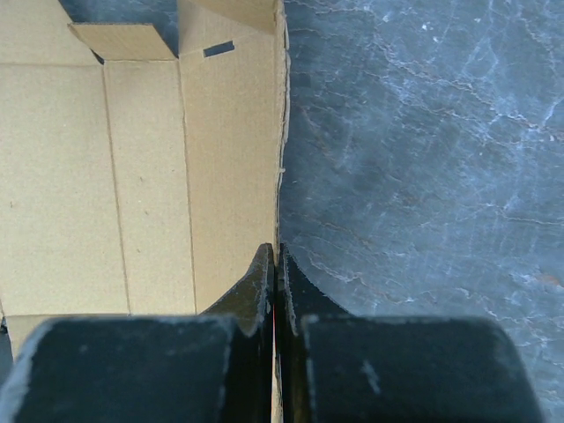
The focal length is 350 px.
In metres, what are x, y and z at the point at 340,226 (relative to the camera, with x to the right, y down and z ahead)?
(0.043, 0.011, 0.245)

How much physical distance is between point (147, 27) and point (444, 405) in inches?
7.73

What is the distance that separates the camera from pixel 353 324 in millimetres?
34

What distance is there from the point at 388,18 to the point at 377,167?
9.4cm

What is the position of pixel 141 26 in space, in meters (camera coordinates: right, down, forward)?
(-0.069, -0.092, 0.170)

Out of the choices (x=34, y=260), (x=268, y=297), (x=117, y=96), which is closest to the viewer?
(x=268, y=297)

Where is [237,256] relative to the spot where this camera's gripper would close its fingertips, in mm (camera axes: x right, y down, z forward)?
(-28, 12, 91)

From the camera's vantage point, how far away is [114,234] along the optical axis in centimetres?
23.3

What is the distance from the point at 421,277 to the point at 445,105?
4.87 inches

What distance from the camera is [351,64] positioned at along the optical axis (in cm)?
22.0

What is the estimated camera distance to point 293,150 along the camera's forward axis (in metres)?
0.231

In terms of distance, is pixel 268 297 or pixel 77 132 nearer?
pixel 268 297

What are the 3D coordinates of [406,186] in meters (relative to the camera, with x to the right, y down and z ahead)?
(0.088, -0.018, 0.240)

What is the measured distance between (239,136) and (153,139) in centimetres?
5.5

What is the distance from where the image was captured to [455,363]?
31 mm

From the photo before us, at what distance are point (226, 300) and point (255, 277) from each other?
0.019 m

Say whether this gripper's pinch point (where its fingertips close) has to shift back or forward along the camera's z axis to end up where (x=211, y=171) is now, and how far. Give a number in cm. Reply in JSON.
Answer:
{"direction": "forward", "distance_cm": 7.6}

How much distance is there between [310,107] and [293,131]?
1.9 centimetres

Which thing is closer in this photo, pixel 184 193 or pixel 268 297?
pixel 268 297

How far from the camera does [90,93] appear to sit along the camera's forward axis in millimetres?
211

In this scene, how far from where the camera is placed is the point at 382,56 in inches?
8.64

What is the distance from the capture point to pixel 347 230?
0.246 m

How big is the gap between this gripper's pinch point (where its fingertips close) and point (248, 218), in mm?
88

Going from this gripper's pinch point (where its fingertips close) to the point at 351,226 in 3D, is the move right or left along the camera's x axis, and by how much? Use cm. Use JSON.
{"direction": "right", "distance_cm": 5.2}

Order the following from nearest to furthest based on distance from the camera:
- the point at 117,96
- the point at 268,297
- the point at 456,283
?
the point at 268,297
the point at 117,96
the point at 456,283

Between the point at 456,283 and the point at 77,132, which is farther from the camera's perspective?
the point at 456,283

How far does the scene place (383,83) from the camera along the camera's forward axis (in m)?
0.223
